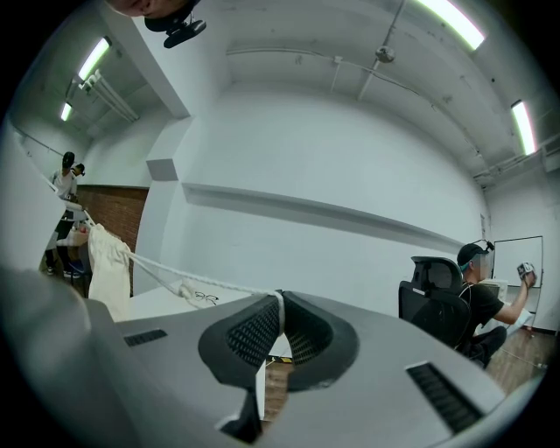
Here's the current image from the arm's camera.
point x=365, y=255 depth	107 centimetres
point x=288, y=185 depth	100 centimetres
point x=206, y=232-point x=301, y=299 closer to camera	point x=301, y=299
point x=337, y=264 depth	106 centimetres
